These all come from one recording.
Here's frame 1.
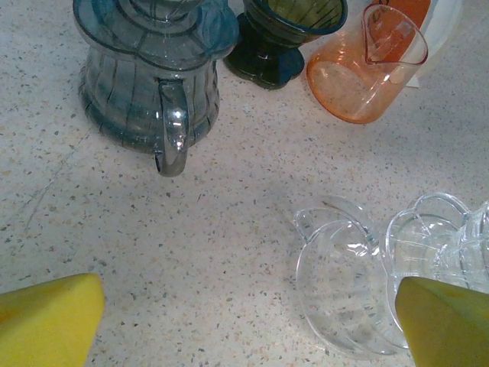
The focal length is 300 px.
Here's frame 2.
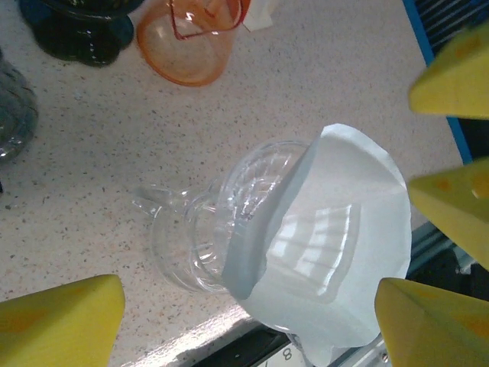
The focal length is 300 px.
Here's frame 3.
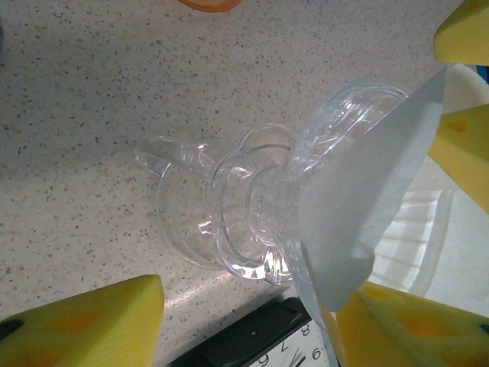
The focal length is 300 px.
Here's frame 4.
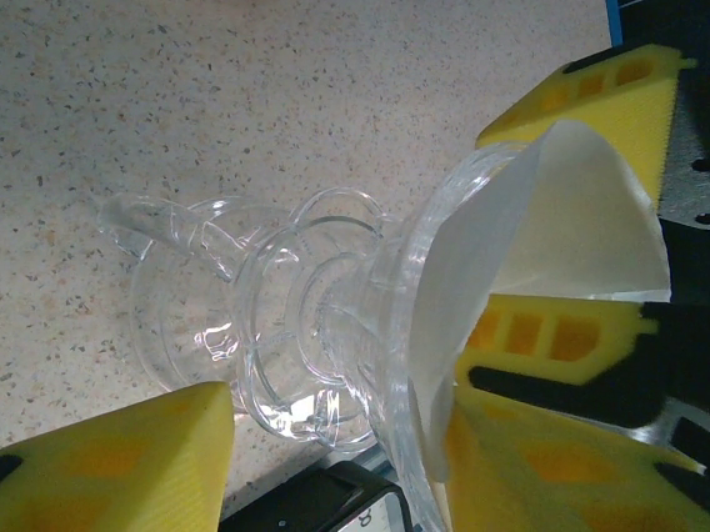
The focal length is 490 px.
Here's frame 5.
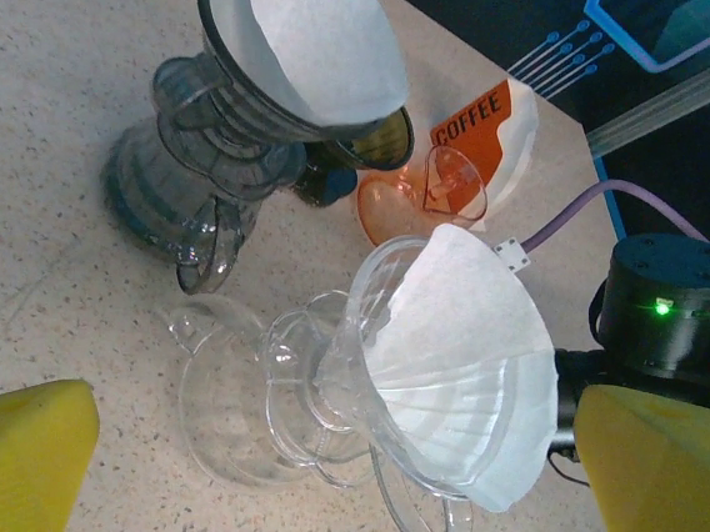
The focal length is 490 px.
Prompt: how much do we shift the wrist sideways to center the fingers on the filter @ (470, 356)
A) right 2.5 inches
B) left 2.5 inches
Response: A

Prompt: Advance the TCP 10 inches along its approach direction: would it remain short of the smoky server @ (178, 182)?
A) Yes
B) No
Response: B

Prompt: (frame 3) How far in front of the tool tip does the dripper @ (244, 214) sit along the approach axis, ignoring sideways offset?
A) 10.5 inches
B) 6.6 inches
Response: B

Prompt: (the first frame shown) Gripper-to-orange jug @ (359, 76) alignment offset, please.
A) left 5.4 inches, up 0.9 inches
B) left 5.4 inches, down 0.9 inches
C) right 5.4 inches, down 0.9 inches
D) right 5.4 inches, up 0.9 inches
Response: D

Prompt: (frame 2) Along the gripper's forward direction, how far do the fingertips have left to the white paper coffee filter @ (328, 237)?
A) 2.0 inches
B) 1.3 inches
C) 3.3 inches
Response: C

